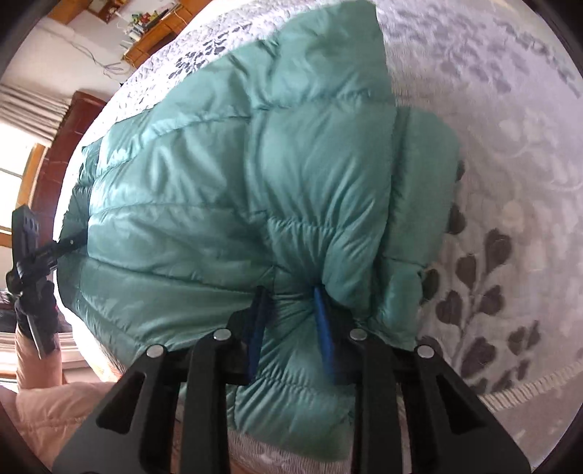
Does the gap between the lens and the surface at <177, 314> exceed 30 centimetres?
nope
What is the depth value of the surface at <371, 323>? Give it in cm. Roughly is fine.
10 centimetres
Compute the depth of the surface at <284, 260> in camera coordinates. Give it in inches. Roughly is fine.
4 inches
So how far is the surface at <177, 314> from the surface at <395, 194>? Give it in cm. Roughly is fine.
13 centimetres
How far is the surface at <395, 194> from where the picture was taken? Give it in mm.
94 millimetres
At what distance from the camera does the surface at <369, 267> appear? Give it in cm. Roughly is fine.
9 centimetres
